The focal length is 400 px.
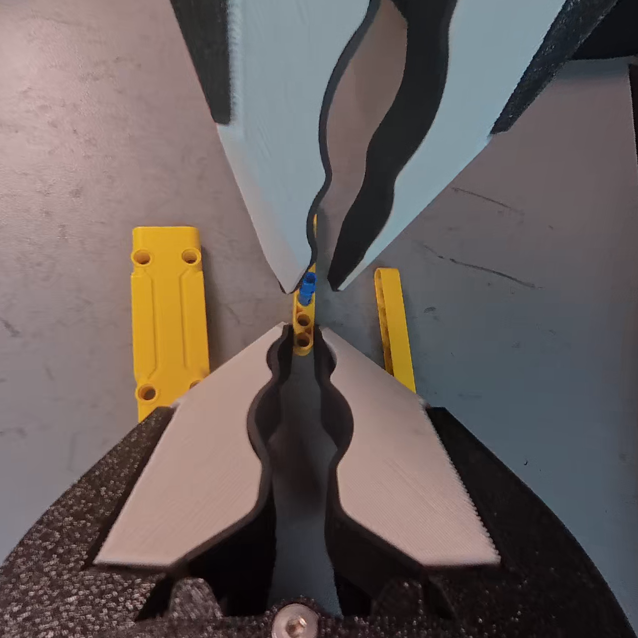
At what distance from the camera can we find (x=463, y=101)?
9.7cm

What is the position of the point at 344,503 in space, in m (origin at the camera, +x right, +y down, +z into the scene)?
(0.005, 0.034, 0.070)

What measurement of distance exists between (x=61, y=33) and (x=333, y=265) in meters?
0.149

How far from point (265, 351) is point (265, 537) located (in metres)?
0.056

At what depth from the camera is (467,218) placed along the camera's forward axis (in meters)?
0.195

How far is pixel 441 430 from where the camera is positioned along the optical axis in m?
0.089

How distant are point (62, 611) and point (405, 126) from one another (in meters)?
0.118

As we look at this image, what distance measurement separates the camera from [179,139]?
0.570ft

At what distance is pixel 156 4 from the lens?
0.194m

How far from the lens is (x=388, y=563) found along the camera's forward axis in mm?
62

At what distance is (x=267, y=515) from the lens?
0.227ft

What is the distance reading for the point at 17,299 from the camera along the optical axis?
136 mm

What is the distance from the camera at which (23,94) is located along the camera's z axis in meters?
0.163

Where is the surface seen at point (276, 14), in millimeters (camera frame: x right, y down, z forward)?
(-7, -50, 75)

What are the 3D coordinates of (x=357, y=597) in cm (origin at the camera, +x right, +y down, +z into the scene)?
(1.3, 9.4, 12.5)
